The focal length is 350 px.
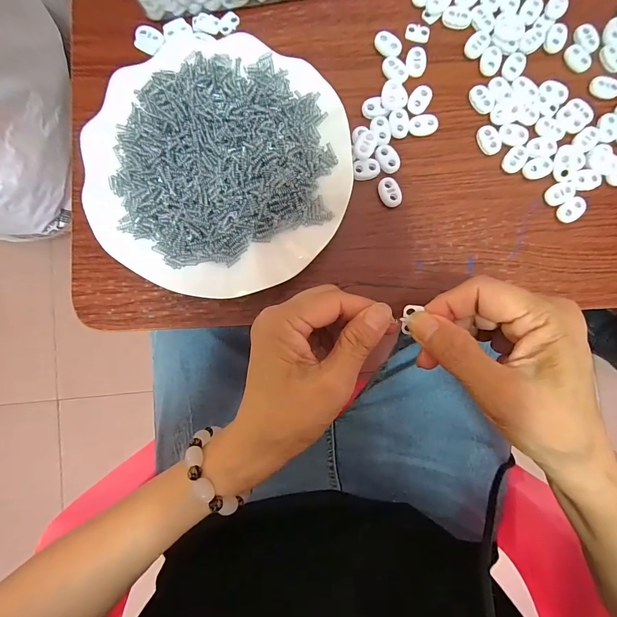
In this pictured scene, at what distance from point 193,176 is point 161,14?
138 mm

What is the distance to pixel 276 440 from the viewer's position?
19.3cm

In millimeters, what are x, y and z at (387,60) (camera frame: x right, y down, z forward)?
(61, -194, 277)

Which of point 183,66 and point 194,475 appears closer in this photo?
point 194,475

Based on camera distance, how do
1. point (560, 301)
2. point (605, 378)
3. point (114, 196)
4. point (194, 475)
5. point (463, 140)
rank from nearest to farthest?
point (560, 301) < point (194, 475) < point (114, 196) < point (463, 140) < point (605, 378)

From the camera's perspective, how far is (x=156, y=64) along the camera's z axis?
26.1cm

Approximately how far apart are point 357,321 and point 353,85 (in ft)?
0.668

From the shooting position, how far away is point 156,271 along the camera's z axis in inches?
9.67

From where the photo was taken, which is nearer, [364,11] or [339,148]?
[339,148]

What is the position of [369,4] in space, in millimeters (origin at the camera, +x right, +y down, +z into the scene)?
(49, -247, 287)

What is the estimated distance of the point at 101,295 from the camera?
0.267m

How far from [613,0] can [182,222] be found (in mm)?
390

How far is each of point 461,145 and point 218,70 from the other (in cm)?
19.3

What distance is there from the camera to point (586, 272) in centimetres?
27.4

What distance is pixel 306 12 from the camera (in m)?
0.285

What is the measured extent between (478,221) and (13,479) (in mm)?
1770

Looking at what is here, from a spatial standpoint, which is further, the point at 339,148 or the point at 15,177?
the point at 15,177

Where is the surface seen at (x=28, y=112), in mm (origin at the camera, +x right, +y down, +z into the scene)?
(-405, -283, 511)

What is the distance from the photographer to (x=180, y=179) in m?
0.256

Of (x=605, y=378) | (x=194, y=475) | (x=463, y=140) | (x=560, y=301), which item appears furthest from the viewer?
(x=605, y=378)

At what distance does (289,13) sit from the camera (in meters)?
0.284

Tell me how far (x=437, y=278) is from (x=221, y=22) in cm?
26.3

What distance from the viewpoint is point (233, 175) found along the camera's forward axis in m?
0.257
